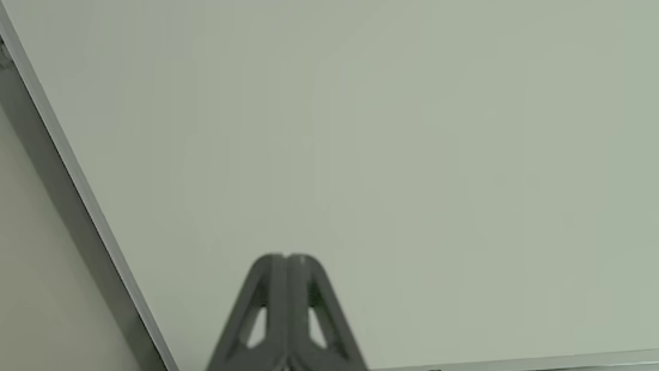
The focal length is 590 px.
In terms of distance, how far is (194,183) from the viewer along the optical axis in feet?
2.379

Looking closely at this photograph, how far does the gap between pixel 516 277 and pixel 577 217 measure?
0.359ft

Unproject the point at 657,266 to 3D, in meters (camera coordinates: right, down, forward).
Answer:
(0.405, 0.102, 0.754)

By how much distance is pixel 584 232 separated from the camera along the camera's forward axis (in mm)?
734

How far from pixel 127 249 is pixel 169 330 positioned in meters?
0.159

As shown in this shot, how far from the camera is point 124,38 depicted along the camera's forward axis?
2.085 feet

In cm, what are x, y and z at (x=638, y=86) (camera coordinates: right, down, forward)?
(31.2, -9.9, 63.3)

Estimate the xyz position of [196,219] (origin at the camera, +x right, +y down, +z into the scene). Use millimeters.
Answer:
(-173, 45, 755)

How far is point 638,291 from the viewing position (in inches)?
30.59

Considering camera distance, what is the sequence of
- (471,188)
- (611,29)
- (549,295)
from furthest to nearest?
1. (549,295)
2. (471,188)
3. (611,29)

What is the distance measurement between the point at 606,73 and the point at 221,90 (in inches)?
15.77

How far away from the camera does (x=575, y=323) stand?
32.01 inches

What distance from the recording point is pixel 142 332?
3.177 ft

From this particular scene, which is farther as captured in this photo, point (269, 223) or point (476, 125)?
point (269, 223)

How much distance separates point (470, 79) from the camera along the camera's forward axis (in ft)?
2.106

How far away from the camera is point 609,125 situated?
0.659 meters

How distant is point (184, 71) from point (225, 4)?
88 millimetres

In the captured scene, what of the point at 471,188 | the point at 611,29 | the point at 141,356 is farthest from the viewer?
the point at 141,356

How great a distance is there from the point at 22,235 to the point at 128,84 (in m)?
0.245

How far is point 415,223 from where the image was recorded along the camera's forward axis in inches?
29.16

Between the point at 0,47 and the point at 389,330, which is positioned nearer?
the point at 0,47

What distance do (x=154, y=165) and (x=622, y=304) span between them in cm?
63.0
